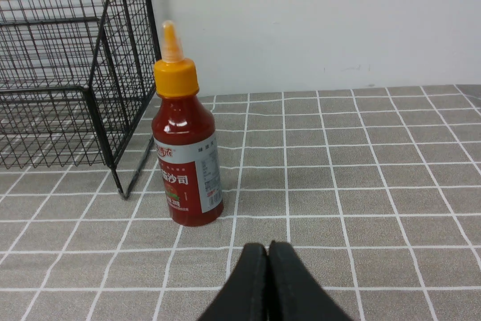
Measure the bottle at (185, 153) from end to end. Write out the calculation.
Physical size ≈ 17.4 cm
Endpoints: (171, 21), (194, 226)
Size in the image = sqrt((194 - 171)^2 + (226 - 21)^2) = 206 px
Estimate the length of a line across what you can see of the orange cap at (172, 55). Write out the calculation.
Physical size ≈ 5.4 cm
Endpoints: (167, 20), (178, 97)
Size in the image = sqrt((178 - 167)^2 + (97 - 20)^2) = 78 px
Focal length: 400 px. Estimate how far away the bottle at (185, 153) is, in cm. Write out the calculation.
Depth = focal length * physical size / size in the image = 400 * 17.4 / 206 = 33.8 cm
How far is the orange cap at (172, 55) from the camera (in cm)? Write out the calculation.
Depth = focal length * physical size / size in the image = 400 * 5.4 / 78 = 27.7 cm
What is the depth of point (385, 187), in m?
0.398
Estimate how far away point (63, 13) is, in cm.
54.0
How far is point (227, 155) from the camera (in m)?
0.461
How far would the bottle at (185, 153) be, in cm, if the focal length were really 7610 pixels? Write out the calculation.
Depth = focal length * physical size / size in the image = 7610 * 17.4 / 206 = 642.8 cm
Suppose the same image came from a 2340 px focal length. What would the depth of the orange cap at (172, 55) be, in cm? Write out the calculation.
Depth = focal length * physical size / size in the image = 2340 * 5.4 / 78 = 162.0 cm
